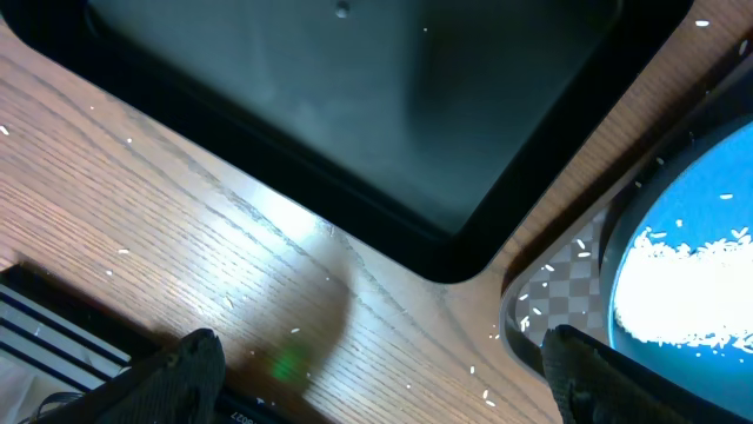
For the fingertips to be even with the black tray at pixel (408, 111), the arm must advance 148 mm.
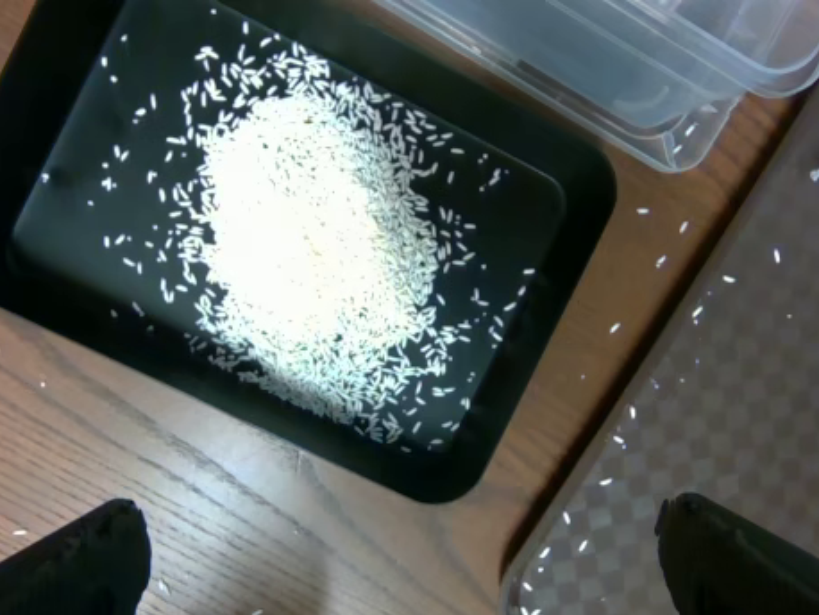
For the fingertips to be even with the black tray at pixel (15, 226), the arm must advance 207 mm.
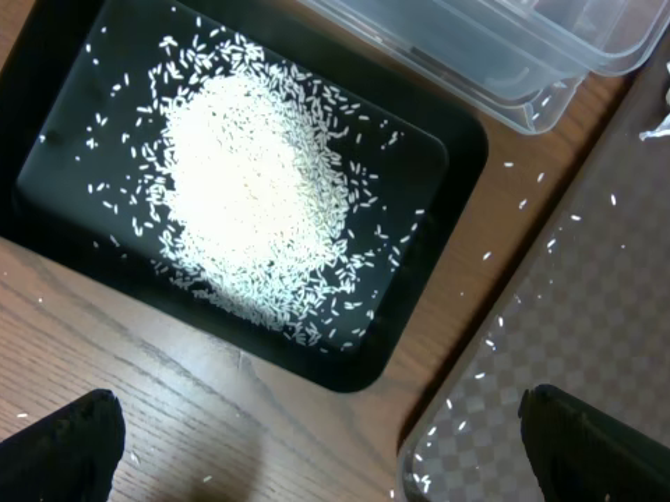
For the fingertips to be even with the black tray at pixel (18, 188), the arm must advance 205 mm.
